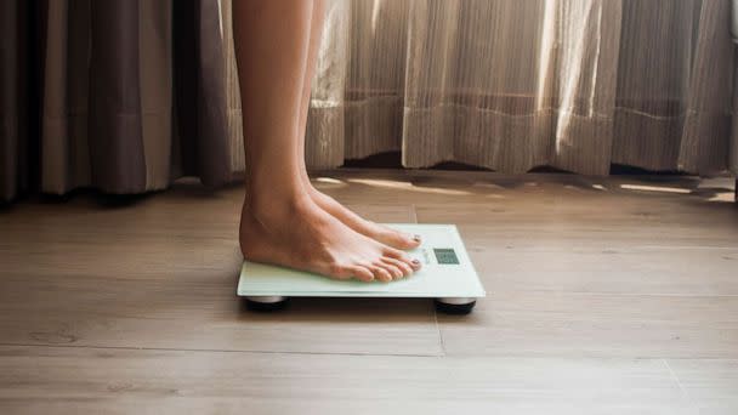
Q1. Tell me how long the bathroom scale at (421,284) is, end to end. I need it in feet. Answer in a sentence.
A1. The estimated length of the bathroom scale at (421,284) is 0.9 ft.

Q2. How far from the camera would you say the scale's rubber foot pad at (454,307) is in feet? Answer in a sentence.
A2. The camera sees the scale's rubber foot pad at (454,307) at a depth of 5.6 ft.

